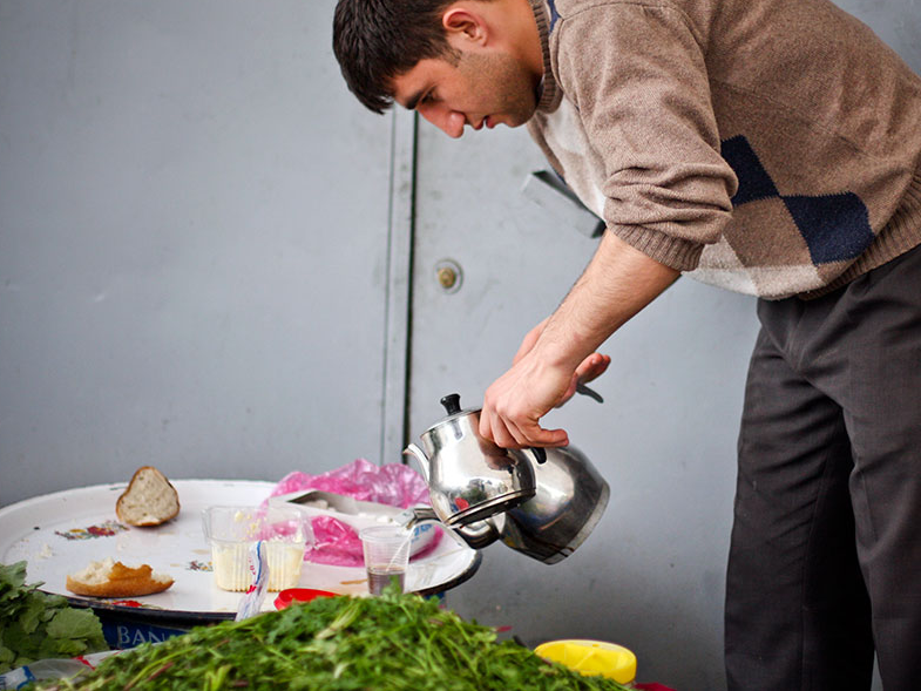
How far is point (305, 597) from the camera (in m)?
1.55
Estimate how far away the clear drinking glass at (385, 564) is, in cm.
161.2
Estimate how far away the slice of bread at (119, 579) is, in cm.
163.7
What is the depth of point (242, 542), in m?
1.73
